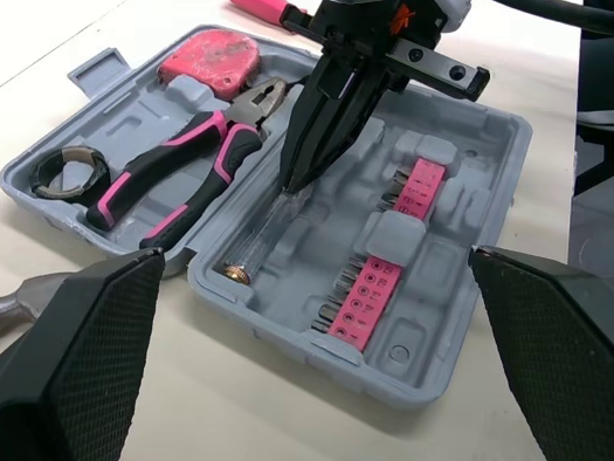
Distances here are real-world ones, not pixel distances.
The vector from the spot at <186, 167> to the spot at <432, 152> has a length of 0.138 m.
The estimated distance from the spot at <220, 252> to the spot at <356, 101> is 0.095 m.
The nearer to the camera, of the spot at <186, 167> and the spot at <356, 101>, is the spot at <356, 101>.
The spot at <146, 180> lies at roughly 0.243 m from the camera.
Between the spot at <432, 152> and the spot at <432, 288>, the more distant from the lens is the spot at <432, 152>.
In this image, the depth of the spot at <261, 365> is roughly 0.196 m.
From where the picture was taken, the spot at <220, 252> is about 0.211 m away.
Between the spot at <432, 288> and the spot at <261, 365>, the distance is 0.085 m.
